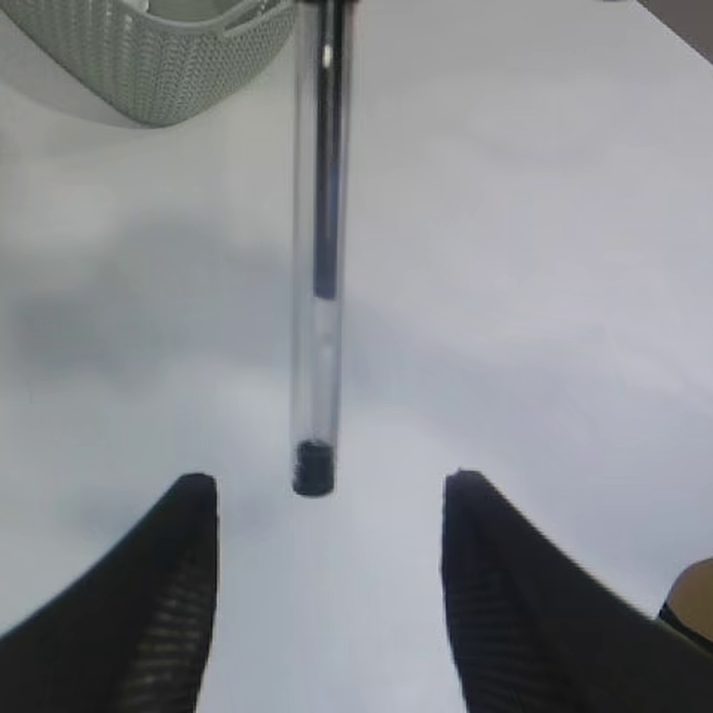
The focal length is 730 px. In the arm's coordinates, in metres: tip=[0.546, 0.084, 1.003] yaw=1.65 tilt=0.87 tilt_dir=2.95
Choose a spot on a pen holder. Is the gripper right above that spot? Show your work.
Pen holder: pixel (164, 60)
Where the gripper would land: (161, 631)
Offset right in the picture ≈ -0.034 m
Offset up in the picture ≈ 0.274 m
Picture right, in the arm's axes = (cos(yaw), sin(yaw)) = (cos(1.65), sin(1.65)) = (-0.079, 0.997)
Picture up, in the arm's axes = (-sin(yaw), cos(yaw)) = (-0.997, -0.079)
Move = offset right · picture right + offset up · picture up = -0.034 · (-0.079, 0.997) + 0.274 · (-0.997, -0.079) = (-0.270, -0.056) m
Target = tip + move = (0.546, 0.084) + (-0.270, -0.056) = (0.276, 0.028) m
Distance to move = √((-0.270)² + (-0.056)²) = 0.276 m
Lined up (within 0.02 m)? 0.276 ≥ 0.02, so no
